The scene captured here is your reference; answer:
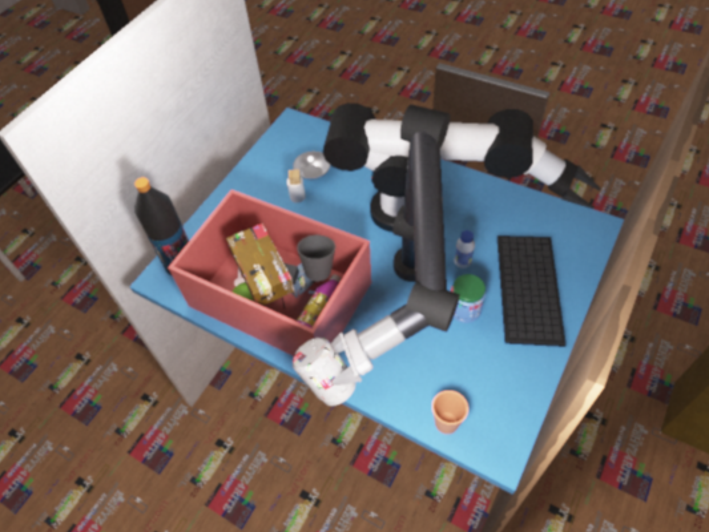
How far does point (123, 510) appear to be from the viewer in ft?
6.82

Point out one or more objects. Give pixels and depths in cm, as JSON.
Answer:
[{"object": "box", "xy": [260, 265], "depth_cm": 132.7}, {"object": "keyboard", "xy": [530, 291], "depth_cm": 144.2}, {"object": "cup", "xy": [315, 250], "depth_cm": 142.2}, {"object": "bowl", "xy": [311, 165], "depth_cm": 172.8}]

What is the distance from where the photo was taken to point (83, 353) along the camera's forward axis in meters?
2.44

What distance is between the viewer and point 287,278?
1309 mm

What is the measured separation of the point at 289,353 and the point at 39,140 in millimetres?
711

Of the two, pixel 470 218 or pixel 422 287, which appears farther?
pixel 470 218

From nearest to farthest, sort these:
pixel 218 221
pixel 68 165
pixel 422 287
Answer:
pixel 422 287
pixel 68 165
pixel 218 221

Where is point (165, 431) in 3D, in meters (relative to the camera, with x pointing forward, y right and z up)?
(2.237, -0.715, -0.627)

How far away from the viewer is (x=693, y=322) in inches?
94.91

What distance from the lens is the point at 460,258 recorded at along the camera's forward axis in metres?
1.48

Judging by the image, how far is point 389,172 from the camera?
4.624 feet

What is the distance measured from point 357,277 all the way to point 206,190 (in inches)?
27.75

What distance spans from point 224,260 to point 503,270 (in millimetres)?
700

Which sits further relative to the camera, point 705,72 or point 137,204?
point 137,204

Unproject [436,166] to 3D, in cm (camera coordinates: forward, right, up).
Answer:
(112.3, 15.2, 18.4)

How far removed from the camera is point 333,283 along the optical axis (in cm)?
136.8

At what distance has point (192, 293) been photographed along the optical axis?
139.0 cm

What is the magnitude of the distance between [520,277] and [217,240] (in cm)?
74.2
